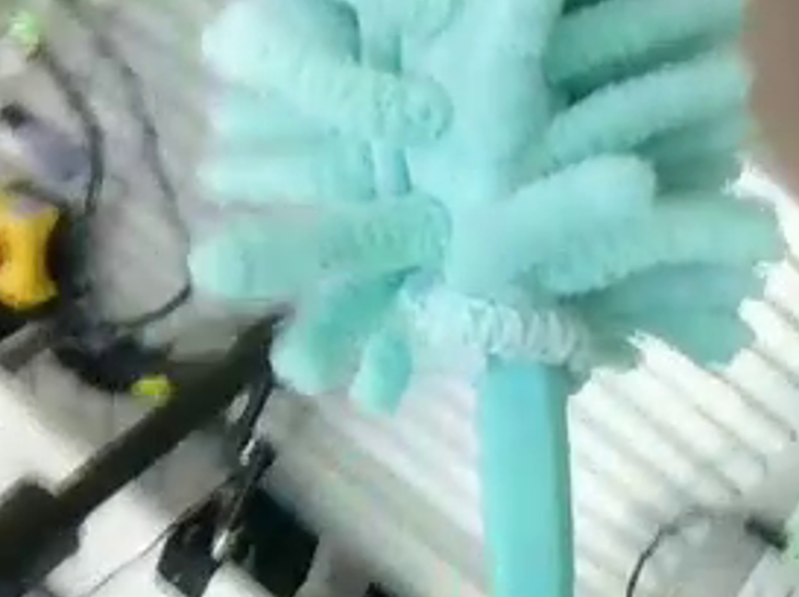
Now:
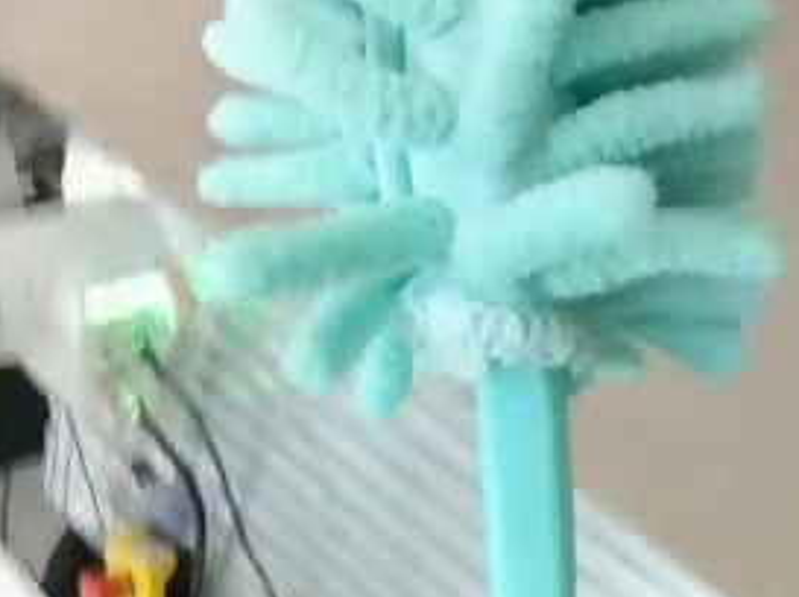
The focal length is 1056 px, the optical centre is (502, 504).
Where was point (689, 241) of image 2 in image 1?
moved
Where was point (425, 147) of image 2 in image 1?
moved
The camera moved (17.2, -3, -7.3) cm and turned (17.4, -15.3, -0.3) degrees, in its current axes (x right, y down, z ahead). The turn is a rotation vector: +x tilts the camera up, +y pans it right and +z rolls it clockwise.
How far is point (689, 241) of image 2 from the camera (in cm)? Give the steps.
Match in image 1: it moved, so can't triangulate
Estimated depth ~ 10.4 cm
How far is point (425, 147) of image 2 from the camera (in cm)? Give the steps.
Match in image 1: it moved, so can't triangulate
Estimated depth ~ 10.7 cm
